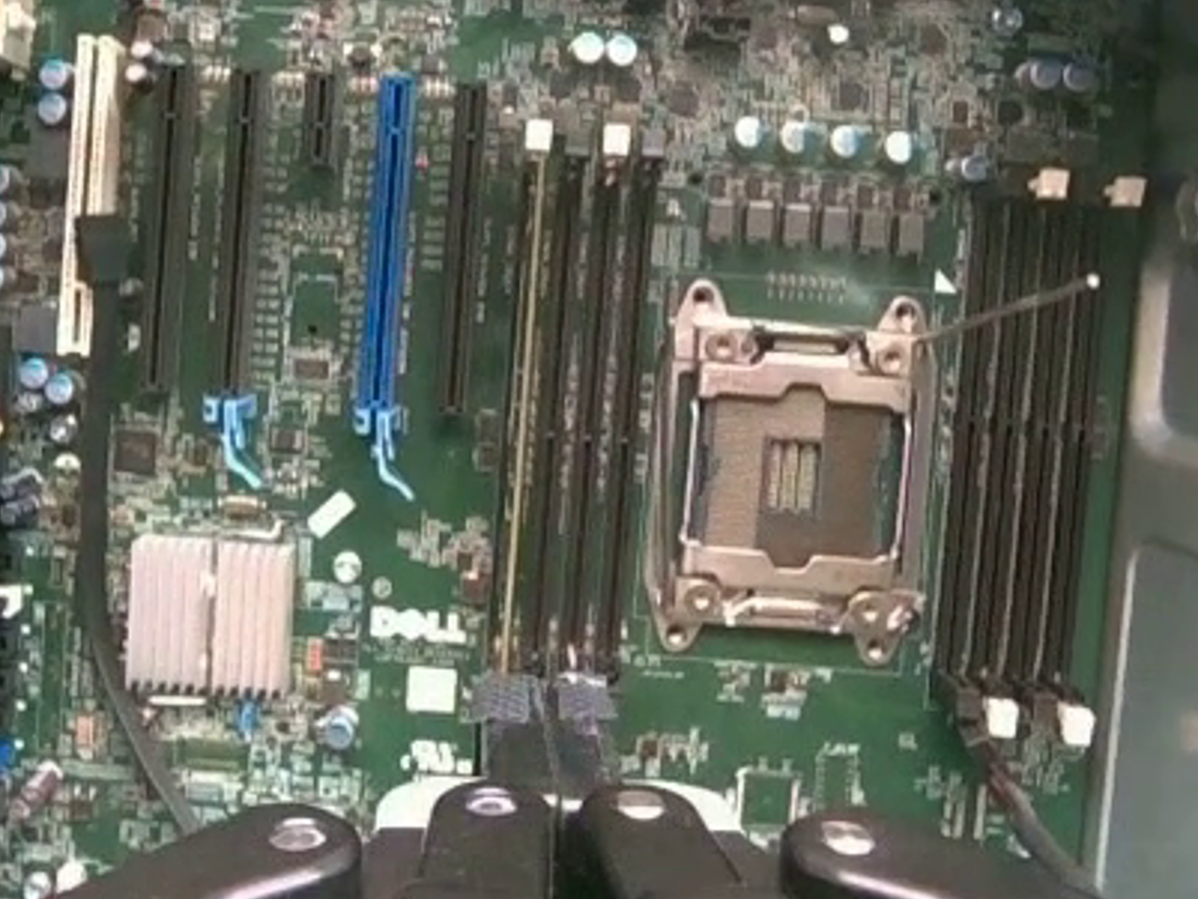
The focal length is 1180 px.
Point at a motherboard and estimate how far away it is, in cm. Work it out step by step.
Position in the image: (566, 258)
Edge pixels: (12, 410), (1121, 390)
Apparent size = √((1121 − 12)² + (410 − 390)²) = 1109 px
Actual size ≈ 30.7 cm
Distance = focal length × actual size / apparent size = 1180 × 30.7 / 1109 = 32.7 cm
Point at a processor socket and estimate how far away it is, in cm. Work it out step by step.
Position in the image: (793, 425)
Edge pixels: (780, 627), (803, 326)
Apparent size = √((803 − 780)² + (627 − 326)²) = 302 px
Actual size ≈ 8.3 cm
Distance = focal length × actual size / apparent size = 1180 × 8.3 / 302 = 32.4 cm
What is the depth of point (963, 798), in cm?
33.0
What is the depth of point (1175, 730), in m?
0.296
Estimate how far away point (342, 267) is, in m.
0.328
